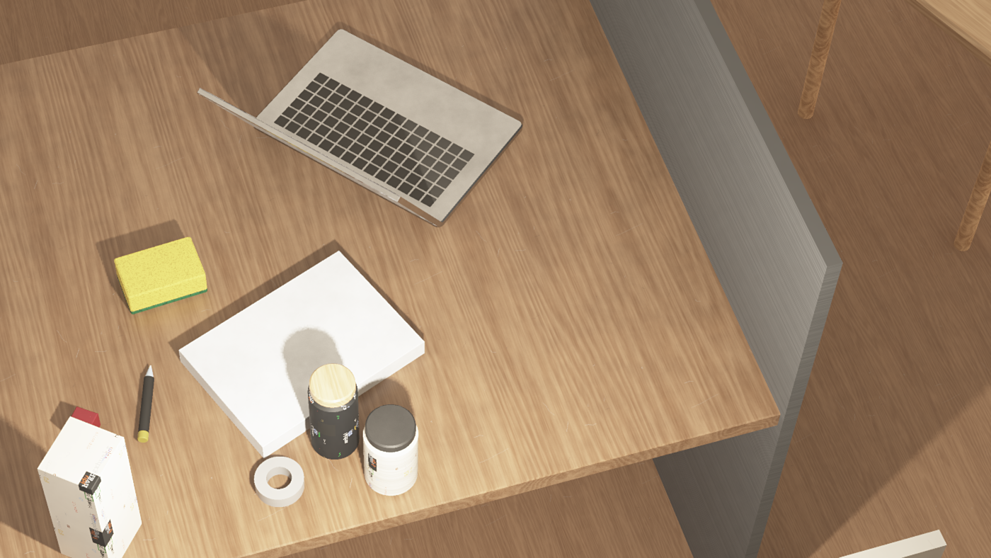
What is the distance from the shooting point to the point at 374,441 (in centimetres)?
254.1

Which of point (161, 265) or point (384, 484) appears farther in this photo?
point (161, 265)

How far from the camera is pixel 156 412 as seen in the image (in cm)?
269.2

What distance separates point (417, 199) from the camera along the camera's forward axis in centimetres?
288.6

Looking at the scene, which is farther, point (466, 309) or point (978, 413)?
point (978, 413)

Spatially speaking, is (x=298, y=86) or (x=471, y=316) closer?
(x=471, y=316)

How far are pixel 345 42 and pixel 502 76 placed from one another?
232mm

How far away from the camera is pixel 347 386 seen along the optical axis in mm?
2559

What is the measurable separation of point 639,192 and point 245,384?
2.043 ft

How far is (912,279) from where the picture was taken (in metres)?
3.617

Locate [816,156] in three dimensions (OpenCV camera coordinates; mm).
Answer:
(572, -219, 3765)

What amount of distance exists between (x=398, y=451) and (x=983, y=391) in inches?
51.89

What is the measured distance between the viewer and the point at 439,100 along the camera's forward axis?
9.810 feet

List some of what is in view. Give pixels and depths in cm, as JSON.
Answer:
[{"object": "laptop", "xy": [386, 127], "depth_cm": 295.7}, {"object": "box", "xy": [295, 343], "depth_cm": 272.6}]

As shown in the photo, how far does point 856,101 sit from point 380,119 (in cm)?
120.3

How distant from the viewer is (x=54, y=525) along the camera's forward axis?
251.0 centimetres

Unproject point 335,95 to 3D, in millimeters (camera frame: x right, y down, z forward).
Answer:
(-226, -259, 2987)

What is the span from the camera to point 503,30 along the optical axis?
3.087 metres
